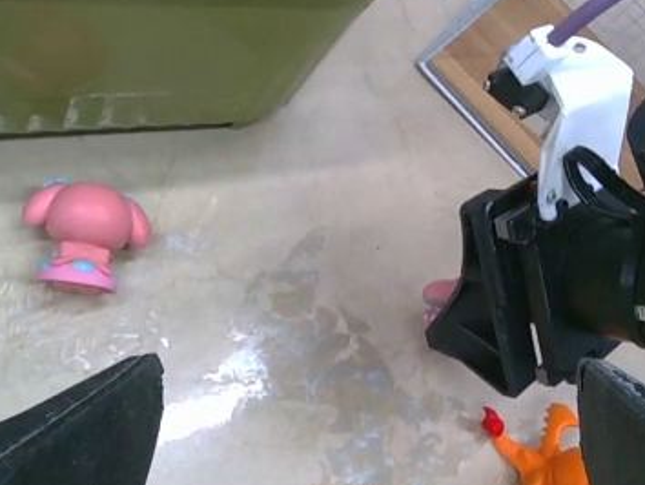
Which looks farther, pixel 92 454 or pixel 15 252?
pixel 15 252

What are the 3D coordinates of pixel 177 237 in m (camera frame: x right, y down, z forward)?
(-0.080, -0.002, 0.410)

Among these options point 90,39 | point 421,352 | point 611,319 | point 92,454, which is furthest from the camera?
point 421,352

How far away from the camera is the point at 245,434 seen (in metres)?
0.38

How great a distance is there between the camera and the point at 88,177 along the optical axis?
0.40 m

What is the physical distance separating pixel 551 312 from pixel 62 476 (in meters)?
0.24

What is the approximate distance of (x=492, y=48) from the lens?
563mm

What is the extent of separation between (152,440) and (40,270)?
0.23m

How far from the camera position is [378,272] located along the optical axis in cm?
45.2

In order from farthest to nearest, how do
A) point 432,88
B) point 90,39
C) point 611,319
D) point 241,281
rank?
point 432,88, point 241,281, point 90,39, point 611,319

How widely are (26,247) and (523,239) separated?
0.25m

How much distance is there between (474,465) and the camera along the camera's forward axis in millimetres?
424

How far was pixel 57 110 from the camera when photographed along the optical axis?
36.6 cm

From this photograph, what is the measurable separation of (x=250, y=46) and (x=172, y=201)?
4.40 inches

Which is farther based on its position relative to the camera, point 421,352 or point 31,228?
point 421,352

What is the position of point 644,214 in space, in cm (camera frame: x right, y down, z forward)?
(12.9, -1.1, 27.2)

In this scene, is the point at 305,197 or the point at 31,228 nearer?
the point at 31,228

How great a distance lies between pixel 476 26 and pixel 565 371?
1.132ft

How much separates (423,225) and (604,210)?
19.9 cm

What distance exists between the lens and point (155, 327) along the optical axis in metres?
0.39

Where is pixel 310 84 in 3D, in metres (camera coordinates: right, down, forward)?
(-0.007, -0.107, 0.490)

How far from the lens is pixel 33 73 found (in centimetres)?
32.7

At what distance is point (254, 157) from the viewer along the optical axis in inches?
17.72
